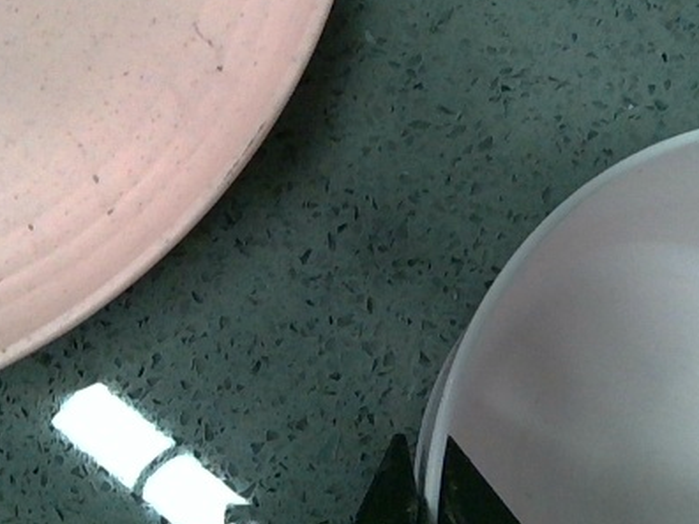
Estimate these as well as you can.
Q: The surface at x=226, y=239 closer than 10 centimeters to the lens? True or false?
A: False.
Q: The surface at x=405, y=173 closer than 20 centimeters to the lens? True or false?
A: True.
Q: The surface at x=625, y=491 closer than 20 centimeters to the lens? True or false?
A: True.
